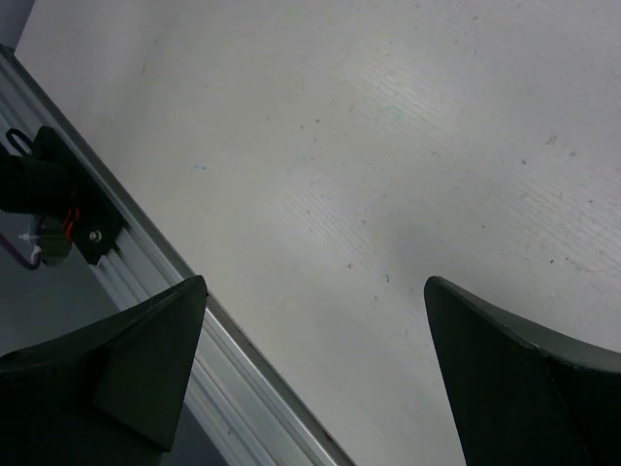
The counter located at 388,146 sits 29 cm from the camera.
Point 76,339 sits 8 cm from the camera.
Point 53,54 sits 49 cm from the camera.
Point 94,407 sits 8 cm from the camera.
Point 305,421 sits 31 cm from the camera.
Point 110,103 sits 44 cm from the camera.
